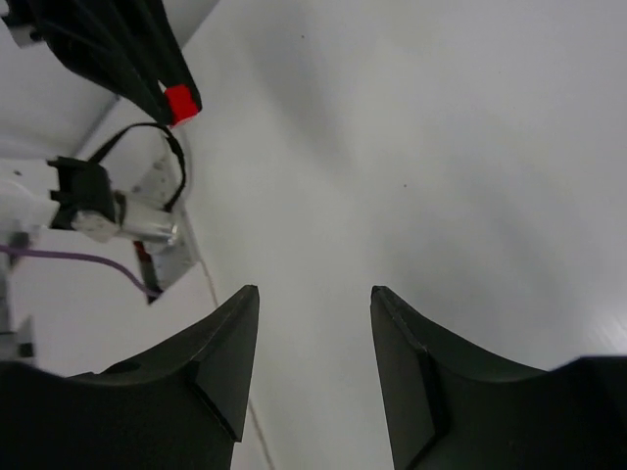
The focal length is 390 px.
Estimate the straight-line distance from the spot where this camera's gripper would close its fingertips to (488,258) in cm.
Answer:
22.8

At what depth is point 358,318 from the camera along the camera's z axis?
1.264 feet

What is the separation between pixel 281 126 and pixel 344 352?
281mm

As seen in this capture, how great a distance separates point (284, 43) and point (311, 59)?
0.06 meters

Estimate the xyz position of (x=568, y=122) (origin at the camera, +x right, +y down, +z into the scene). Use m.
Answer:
(0.199, -0.094, 0.305)

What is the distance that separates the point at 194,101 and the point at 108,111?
2.273 ft

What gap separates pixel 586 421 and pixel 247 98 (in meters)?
0.55

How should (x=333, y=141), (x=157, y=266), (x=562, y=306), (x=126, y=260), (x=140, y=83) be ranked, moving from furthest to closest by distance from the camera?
(x=126, y=260)
(x=157, y=266)
(x=333, y=141)
(x=562, y=306)
(x=140, y=83)

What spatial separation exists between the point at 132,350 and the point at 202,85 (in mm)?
417

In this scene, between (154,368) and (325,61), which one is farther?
(325,61)

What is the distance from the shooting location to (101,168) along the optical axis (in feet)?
1.58

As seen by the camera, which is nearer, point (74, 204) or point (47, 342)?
point (74, 204)

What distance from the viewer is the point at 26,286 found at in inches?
32.82

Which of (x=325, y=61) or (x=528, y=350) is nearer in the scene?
(x=528, y=350)

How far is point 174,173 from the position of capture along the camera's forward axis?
580 mm

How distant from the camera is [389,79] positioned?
0.41 meters

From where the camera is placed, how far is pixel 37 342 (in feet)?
2.52

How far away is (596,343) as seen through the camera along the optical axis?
0.28 meters

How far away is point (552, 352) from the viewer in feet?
0.95

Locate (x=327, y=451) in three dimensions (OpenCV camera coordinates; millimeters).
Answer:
(7, 212, 383)

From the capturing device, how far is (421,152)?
37.3 centimetres

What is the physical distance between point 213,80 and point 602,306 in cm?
55.3

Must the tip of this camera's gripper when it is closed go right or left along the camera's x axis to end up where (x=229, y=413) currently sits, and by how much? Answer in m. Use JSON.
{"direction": "left", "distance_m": 0.021}

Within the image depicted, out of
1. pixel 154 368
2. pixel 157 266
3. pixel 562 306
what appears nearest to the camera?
pixel 154 368

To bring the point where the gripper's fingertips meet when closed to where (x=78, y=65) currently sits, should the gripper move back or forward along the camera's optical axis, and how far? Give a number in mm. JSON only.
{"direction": "forward", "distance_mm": 61}

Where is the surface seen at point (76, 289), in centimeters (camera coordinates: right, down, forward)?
(-45.1, 9.2, 70.6)

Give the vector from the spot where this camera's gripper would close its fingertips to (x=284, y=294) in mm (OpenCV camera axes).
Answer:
(-39, 41, 293)
